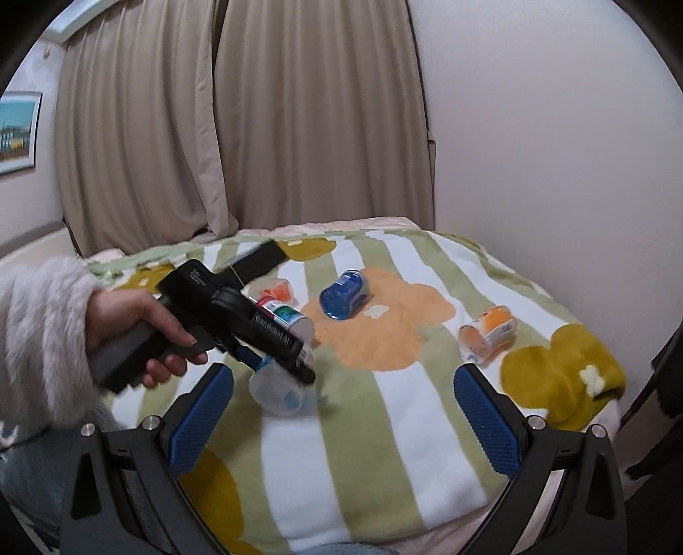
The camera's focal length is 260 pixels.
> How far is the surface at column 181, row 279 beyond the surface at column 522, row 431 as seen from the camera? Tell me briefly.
About 0.116 m further away.
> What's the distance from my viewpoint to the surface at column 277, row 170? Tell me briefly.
Maybe 1.060 m.
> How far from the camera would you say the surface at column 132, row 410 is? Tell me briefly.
0.260 m from the camera.
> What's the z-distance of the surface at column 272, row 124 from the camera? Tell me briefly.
0.949 m or so.
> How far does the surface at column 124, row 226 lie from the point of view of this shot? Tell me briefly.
Looks like 0.935 m.
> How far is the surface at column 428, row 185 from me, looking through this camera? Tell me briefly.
Maybe 1.122 m.
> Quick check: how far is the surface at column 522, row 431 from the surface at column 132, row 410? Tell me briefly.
It's about 0.437 m.
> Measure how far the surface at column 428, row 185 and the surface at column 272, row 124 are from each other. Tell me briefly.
roughly 0.770 m
